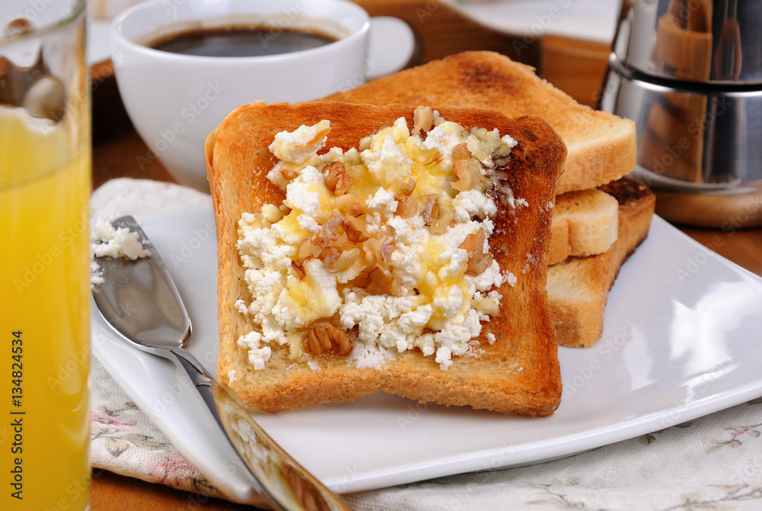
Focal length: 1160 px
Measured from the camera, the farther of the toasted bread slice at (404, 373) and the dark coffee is the dark coffee.
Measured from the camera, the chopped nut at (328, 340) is 12.4 inches away.
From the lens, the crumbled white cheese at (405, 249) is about 12.3 inches away.
